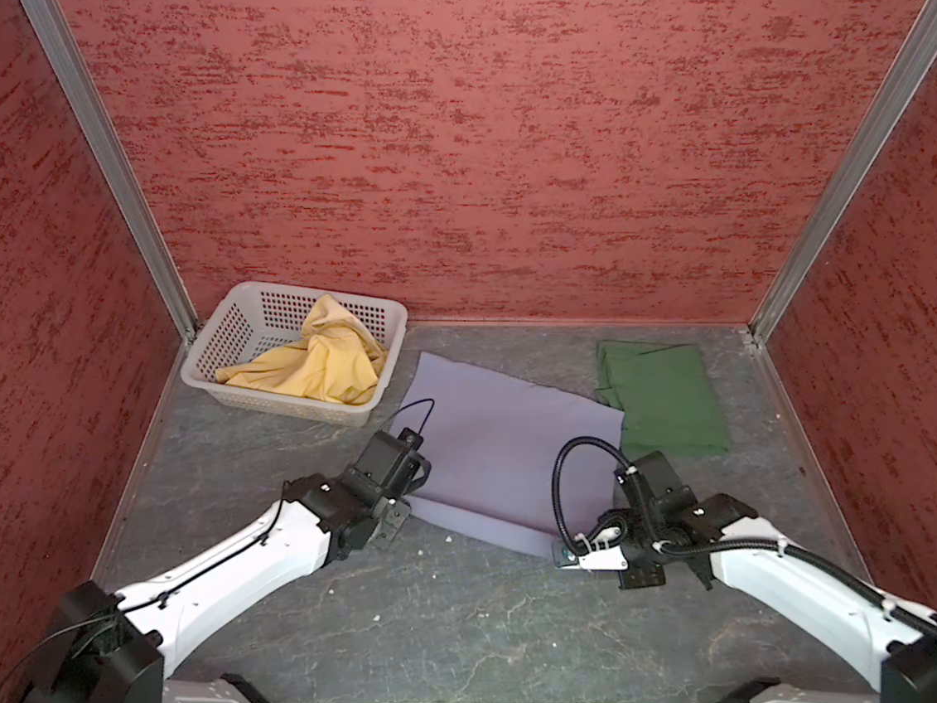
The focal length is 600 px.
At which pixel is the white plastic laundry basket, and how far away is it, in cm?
(323, 355), 98.6 cm
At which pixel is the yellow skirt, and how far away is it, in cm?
(337, 359), 98.9 cm
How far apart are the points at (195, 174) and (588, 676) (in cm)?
99.9
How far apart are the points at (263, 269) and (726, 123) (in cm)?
85.8
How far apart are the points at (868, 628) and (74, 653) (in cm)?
61.3
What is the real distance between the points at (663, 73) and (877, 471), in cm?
70.0
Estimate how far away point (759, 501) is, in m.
0.997
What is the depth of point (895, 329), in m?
0.922
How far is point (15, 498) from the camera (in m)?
0.774
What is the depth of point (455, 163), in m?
0.998
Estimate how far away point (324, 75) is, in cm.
88.6
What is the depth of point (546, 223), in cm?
109.7
